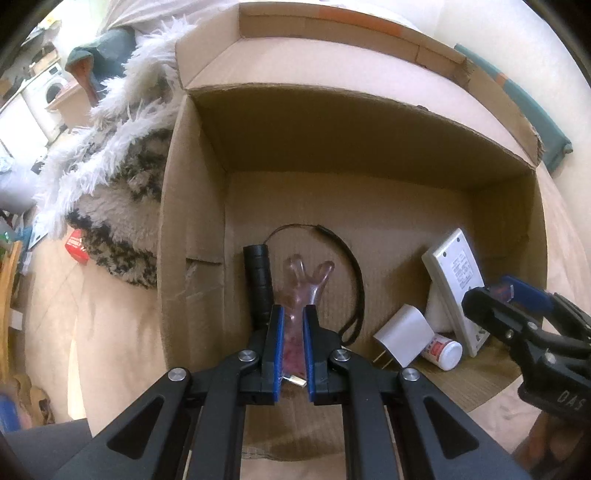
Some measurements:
<question>How far is the furry patterned blanket at pixel (110,177) from where the picture was taken? Report lengths in inches.</question>
<answer>5.3 in</answer>
<question>camera to the open cardboard box at pixel (192,221) distance pls
Report lengths in inches.</question>
<answer>4.3 in</answer>
<question>Which is the more faraway one, the spot at (410,72) or the spot at (360,84)?</question>
<answer>the spot at (410,72)</answer>
<question>Please tell me the depth of the strap at pixel (359,285) as seen from the camera. Report lengths in inches.</question>
<answer>7.3 in</answer>
<question>What is the distance between the camera and the spot at (191,309)? Report lengths in inches.</question>
<answer>4.2 in</answer>
